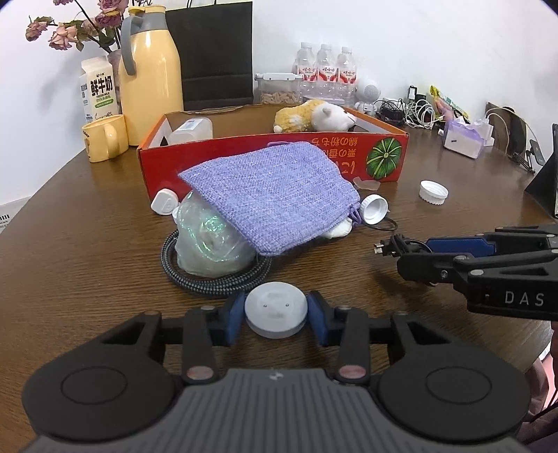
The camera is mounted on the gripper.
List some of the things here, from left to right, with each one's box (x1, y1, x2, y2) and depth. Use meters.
milk carton: [80, 56, 120, 123]; 0.415 m
yellow mug: [82, 115, 129, 162]; 0.390 m
yellow thermos jug: [119, 5, 183, 146]; 0.392 m
red cardboard box: [138, 105, 408, 200]; 0.294 m
white plastic bottle cap: [151, 189, 179, 215]; 0.248 m
black braided cable: [161, 230, 272, 298]; 0.179 m
black paper bag: [166, 2, 253, 110]; 0.492 m
purple cloth pouch: [179, 142, 360, 256]; 0.191 m
white plastic bottle cap: [244, 282, 308, 339]; 0.156 m
yellow white plush toy: [273, 100, 356, 133]; 0.371 m
clear water bottle: [295, 42, 317, 97]; 0.632 m
clear water bottle: [315, 44, 337, 99]; 0.658 m
clear water bottle: [336, 47, 357, 106]; 0.640 m
white plastic bottle cap: [359, 194, 388, 225]; 0.244 m
white plastic bottle cap: [419, 181, 448, 205]; 0.285 m

